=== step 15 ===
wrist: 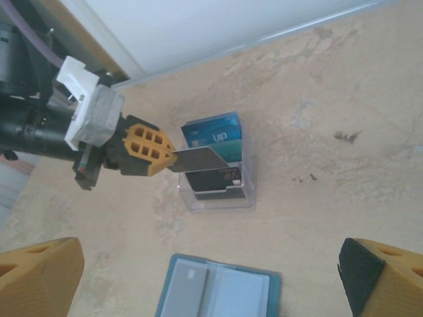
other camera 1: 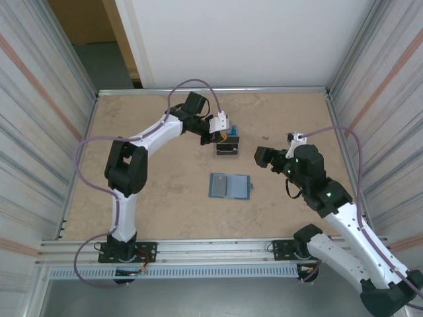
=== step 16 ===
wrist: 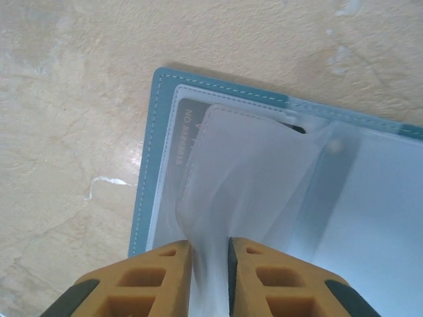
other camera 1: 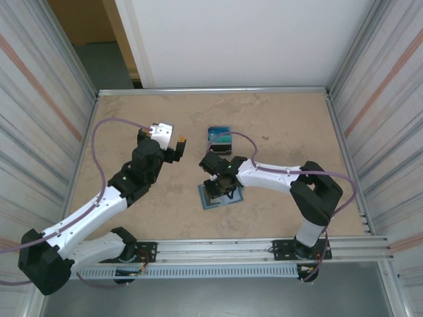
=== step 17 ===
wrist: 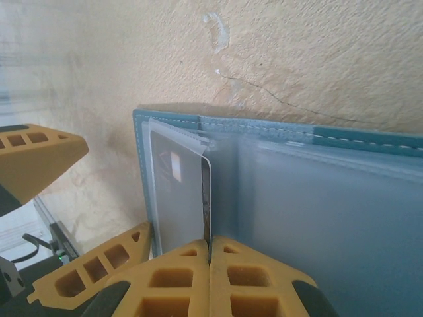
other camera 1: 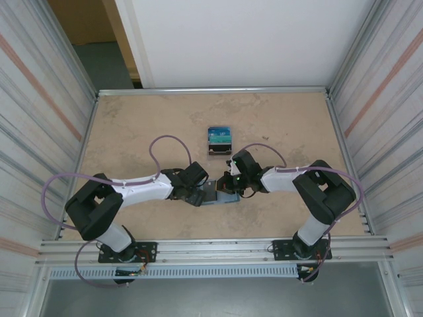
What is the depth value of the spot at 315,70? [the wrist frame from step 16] 10.4 centimetres
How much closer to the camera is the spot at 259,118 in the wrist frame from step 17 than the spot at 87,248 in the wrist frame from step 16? 7.0 centimetres
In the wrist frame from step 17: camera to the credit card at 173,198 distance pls 13.1 centimetres
